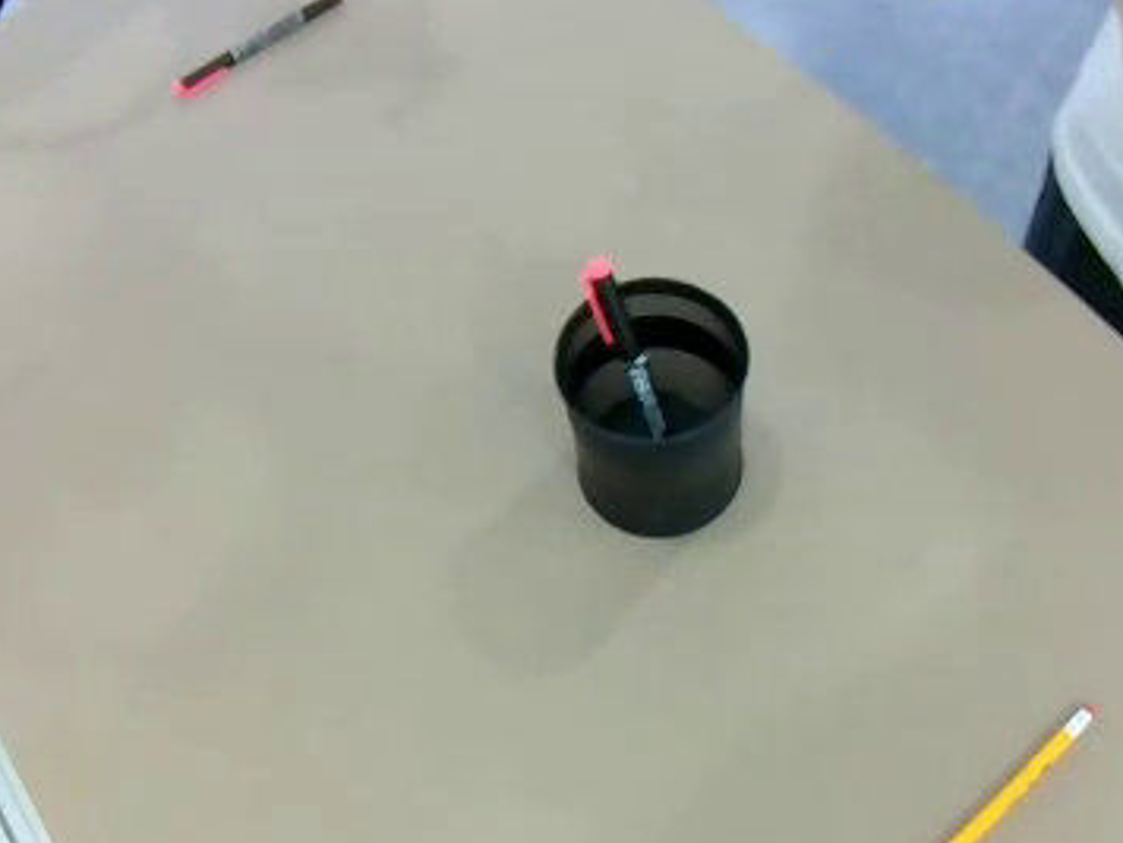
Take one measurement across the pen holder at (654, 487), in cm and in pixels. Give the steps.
Physical size ≈ 12.0 cm
Opposite edges: (652, 279), (652, 535)
Size in the image = 535 − 279 = 256 px
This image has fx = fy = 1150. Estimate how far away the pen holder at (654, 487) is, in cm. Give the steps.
Depth = focal length × physical size / size in the image = 1150 × 12.0 / 256 = 53.9 cm
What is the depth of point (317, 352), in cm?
61.3
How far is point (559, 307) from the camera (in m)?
0.607
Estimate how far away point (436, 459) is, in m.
0.580
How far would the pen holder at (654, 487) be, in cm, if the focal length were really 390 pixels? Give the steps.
Depth = focal length × physical size / size in the image = 390 × 12.0 / 256 = 18.3 cm
